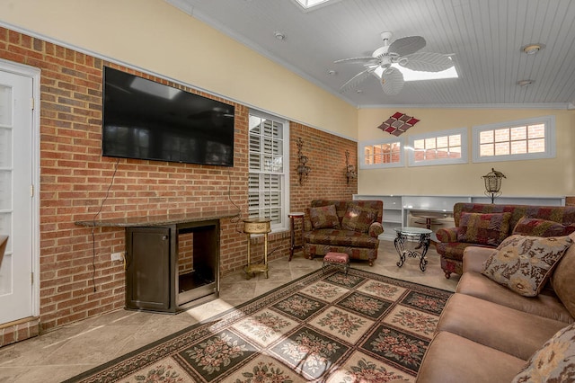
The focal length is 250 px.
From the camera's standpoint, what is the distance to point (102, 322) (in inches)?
90.0

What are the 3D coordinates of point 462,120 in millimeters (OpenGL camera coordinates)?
(3579, 1444, -5207)

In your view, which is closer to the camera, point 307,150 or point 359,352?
point 359,352

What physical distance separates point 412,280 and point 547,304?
1.72 m

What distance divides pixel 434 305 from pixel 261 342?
5.93 ft

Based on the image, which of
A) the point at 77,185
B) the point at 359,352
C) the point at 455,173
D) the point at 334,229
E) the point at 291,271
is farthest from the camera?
the point at 455,173

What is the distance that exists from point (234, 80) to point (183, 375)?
3.38m

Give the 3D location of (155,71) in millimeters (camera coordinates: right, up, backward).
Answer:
(-1438, 1310, -2777)

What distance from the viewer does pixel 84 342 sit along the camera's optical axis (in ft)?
6.48

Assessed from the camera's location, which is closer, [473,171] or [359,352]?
[359,352]

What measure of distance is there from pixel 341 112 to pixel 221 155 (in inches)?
140

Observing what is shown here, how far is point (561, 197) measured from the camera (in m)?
4.18

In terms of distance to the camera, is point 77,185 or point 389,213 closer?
point 77,185

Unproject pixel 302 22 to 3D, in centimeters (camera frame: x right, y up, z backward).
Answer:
(18, 207, -312)

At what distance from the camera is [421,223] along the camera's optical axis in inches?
211

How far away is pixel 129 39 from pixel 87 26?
13.7 inches

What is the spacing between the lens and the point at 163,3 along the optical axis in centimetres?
283

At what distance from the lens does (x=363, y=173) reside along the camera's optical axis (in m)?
6.50

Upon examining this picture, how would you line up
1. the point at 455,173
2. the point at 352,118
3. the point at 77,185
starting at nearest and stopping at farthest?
the point at 77,185 < the point at 455,173 < the point at 352,118

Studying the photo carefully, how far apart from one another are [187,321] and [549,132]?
20.5ft

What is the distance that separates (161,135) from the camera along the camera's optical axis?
273cm

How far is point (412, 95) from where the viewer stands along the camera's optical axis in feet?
16.5

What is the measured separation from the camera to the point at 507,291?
1.81 m
